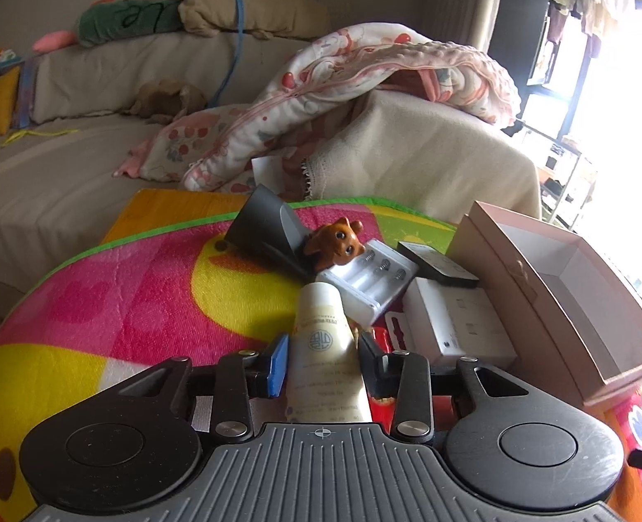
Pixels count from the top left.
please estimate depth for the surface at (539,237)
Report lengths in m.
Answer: Depth: 0.279 metres.
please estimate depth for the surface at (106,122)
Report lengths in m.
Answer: Depth: 0.641 metres.
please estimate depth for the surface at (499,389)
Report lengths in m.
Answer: Depth: 0.074 metres.
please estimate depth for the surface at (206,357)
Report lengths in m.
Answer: Depth: 0.152 metres.
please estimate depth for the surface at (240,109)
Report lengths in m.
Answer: Depth: 0.521 metres.
